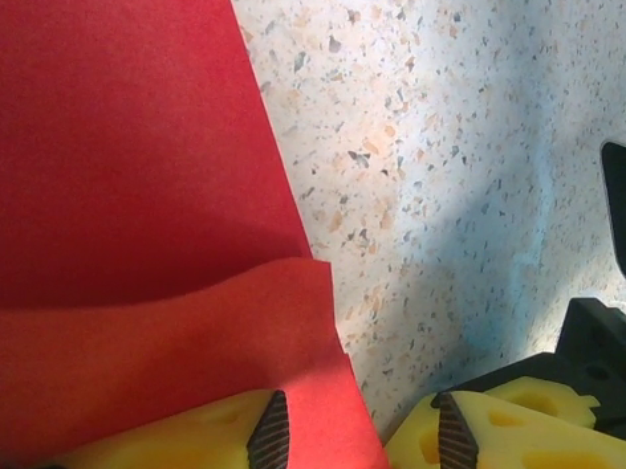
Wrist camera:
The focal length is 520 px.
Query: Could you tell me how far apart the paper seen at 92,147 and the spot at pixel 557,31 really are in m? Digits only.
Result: 0.151
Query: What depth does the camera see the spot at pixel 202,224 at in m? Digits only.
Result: 0.078
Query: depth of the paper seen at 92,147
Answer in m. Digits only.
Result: 0.065
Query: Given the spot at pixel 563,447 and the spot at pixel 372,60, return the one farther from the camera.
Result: spot at pixel 372,60
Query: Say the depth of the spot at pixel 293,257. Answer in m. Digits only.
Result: 0.090
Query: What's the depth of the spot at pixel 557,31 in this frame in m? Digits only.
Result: 0.159
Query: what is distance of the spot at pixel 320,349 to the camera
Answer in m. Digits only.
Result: 0.097
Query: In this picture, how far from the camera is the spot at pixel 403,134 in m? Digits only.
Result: 0.113
